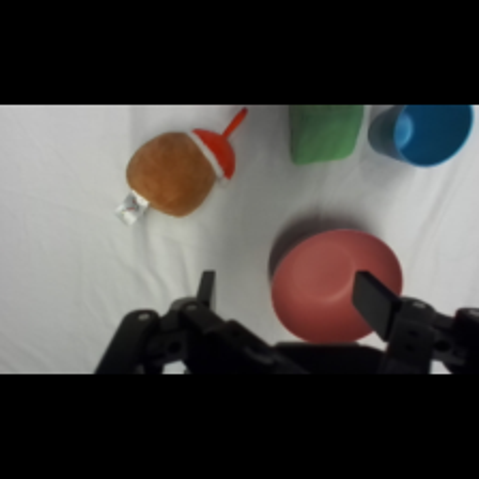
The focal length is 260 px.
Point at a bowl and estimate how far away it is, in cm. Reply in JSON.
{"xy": [334, 283], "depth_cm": 41.2}
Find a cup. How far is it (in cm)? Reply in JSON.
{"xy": [424, 131], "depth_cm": 32.5}
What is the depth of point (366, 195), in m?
0.376
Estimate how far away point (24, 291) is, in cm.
43.4
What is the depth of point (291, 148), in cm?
33.7
